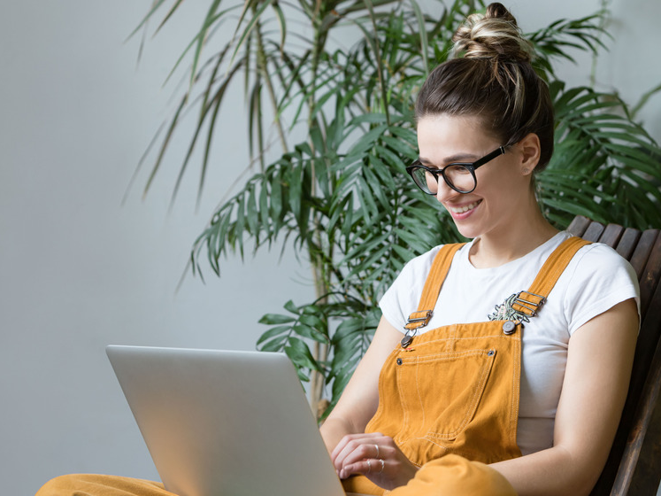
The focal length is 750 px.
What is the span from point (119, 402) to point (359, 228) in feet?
3.96

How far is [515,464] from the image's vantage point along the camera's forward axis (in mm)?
999

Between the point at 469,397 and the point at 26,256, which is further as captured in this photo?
the point at 26,256

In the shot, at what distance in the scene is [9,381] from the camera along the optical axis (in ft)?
8.33

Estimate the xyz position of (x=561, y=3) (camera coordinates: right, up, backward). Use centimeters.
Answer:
(80, 84, -256)

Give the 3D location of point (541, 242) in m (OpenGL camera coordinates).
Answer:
(0.36, 0.01, -1.28)

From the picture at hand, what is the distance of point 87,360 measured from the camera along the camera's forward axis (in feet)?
8.56

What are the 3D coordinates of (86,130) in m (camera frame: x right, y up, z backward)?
(-0.84, 0.40, -2.60)

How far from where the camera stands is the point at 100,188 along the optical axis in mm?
2622

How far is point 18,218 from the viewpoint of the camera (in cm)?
254

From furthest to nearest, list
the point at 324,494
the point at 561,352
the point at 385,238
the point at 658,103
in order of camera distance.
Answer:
the point at 658,103 > the point at 385,238 > the point at 561,352 > the point at 324,494

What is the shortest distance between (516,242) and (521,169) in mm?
126

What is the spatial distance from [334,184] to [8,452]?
4.88 feet

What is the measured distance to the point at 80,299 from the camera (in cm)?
260

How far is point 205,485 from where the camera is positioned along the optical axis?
1.07m

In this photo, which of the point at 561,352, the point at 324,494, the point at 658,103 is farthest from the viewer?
the point at 658,103

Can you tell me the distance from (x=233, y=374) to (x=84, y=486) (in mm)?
271

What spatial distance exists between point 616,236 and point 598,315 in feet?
1.22

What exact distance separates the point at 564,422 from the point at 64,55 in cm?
215

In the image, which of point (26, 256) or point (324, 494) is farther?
point (26, 256)

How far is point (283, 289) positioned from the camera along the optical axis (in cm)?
274

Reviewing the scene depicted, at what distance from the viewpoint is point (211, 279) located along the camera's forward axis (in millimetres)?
2721
